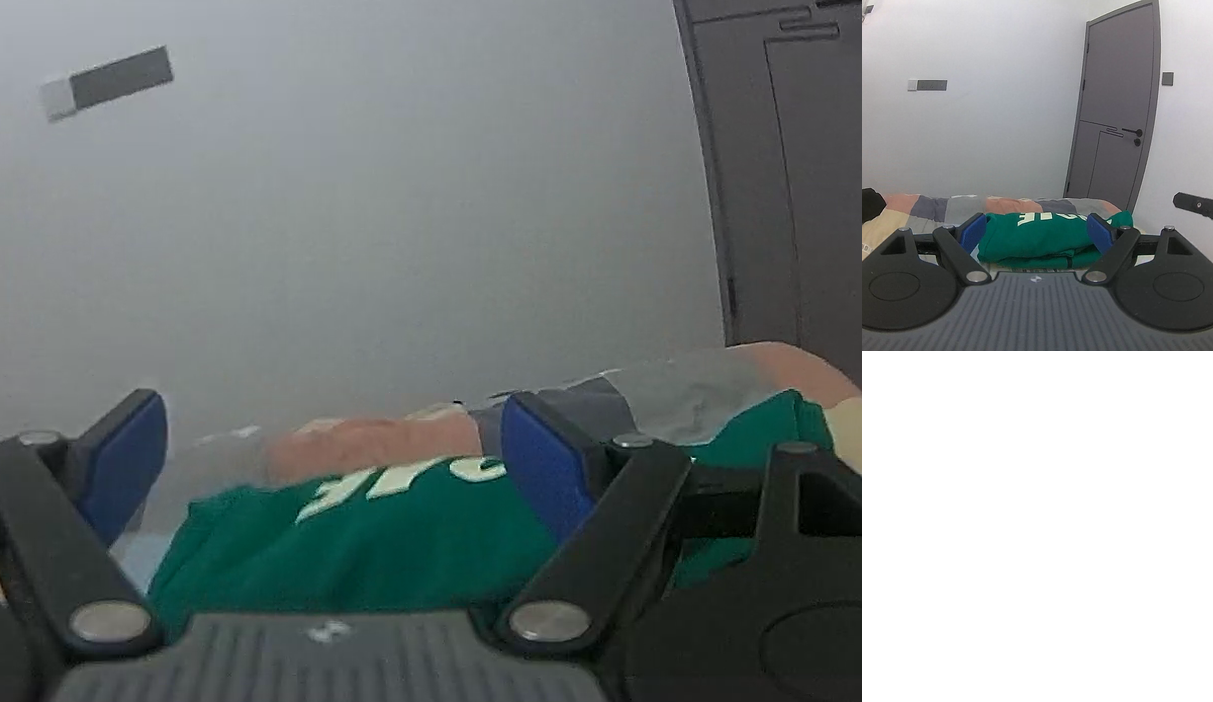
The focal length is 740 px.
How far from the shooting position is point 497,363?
6.135 ft

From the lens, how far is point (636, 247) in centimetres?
181.4

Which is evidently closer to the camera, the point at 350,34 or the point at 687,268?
the point at 350,34

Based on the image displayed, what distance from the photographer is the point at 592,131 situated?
1.71 m

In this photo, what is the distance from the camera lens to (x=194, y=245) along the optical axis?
168.8 cm

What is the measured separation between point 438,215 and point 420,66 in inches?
13.73

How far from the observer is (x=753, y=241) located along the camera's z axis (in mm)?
1611

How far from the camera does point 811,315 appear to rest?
4.528 ft

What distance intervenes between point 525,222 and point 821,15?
2.866 feet

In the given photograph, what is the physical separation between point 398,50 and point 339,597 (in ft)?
4.67

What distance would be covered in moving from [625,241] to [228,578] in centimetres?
152.9

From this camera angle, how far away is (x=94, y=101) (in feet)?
5.08

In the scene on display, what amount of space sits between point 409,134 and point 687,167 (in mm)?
706

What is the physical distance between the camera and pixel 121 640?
2.23 inches

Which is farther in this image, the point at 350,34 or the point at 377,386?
the point at 377,386

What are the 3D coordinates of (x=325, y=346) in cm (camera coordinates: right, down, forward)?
(-25.4, -0.9, 180.4)

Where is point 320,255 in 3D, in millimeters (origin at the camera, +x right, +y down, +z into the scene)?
(-258, -223, 1731)

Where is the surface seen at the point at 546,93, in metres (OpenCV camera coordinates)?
(0.279, -0.589, 1.673)

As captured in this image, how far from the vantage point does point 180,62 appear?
1551mm

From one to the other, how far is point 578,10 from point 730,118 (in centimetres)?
43.8
